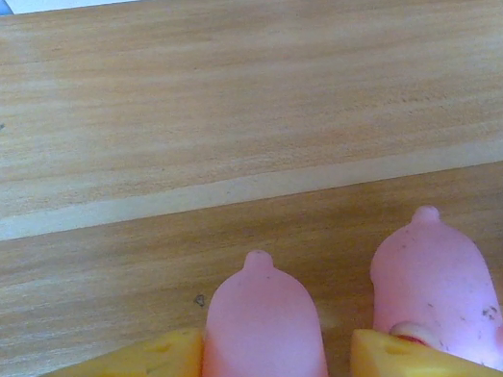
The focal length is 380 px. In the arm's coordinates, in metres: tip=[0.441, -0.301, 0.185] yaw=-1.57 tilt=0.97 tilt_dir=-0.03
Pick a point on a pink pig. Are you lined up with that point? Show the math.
Pink pig: pixel (262, 345)
Where the gripper would land if lowered vertically: (277, 346)
Error right in the image ≈ -0.004 m
Error up in the image ≈ -0.002 m
Image right, in the arm's axes = (cos(yaw), sin(yaw)) = (cos(-1.57), sin(-1.57)) = (0.001, -1.000)
Image up, in the arm's axes = (-sin(yaw), cos(yaw)) = (1.000, 0.001)
Move = error right × image right + error up × image up = -0.004 × (0.001, -1.000) + (-0.002) × (1.000, 0.001) = (-0.002, 0.004) m
Target = tip + move = (0.441, -0.301) + (-0.002, 0.004) = (0.439, -0.297) m
Length of the move = √((-0.002)² + 0.004²) = 0.004 m
Lined up (within 0.02 m)? 0.004 < 0.02, so yes
